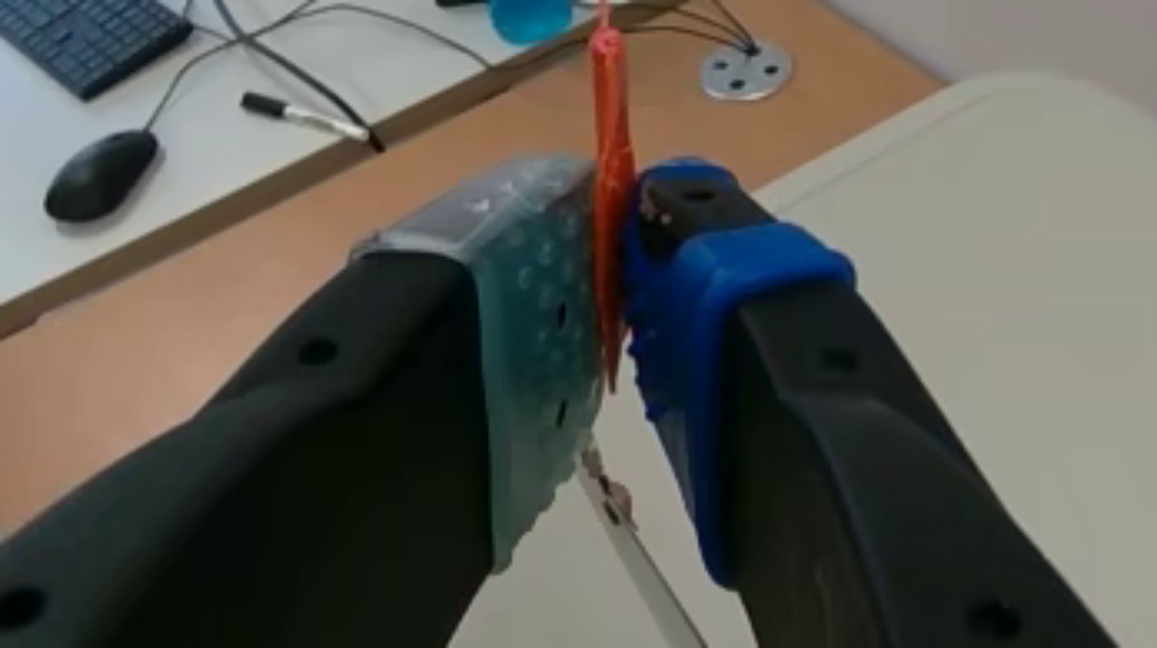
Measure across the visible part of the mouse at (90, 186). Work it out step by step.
Actual size ~ 9.7 cm
Edge pixels: (58, 219), (147, 130)
Size in the image = sqrt((147 - 58)**2 + (219 - 130)**2) = 126 px
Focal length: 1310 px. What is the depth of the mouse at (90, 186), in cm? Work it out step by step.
Depth = focal length * actual size / size in the image = 1310 * 9.7 / 126 = 100.8 cm
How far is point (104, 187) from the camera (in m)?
0.991
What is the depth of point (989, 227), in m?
0.557
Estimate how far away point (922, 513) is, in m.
0.073
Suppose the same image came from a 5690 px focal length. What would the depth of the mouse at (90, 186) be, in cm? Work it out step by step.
Depth = focal length * actual size / size in the image = 5690 * 9.7 / 126 = 438.0 cm
